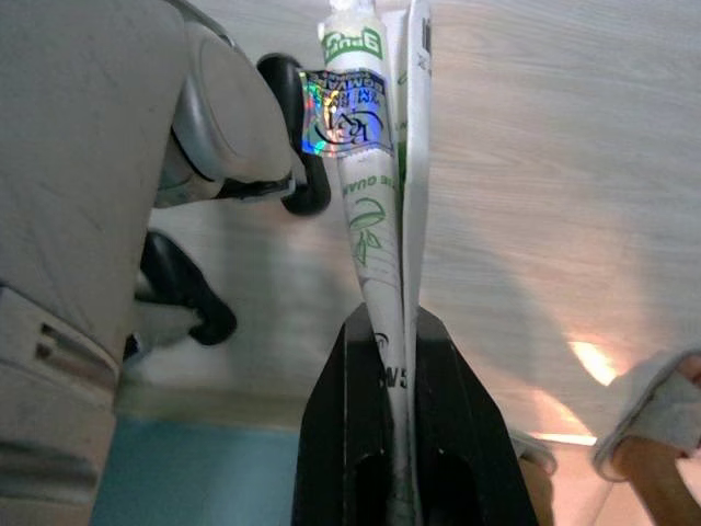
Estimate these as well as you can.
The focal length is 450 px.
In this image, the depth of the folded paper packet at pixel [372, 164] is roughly 9.4 cm.
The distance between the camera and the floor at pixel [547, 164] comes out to 60.4 cm.
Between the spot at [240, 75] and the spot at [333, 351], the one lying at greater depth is the spot at [240, 75].
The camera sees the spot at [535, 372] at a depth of 71.2 cm.
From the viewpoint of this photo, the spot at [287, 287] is 66.6 cm away.
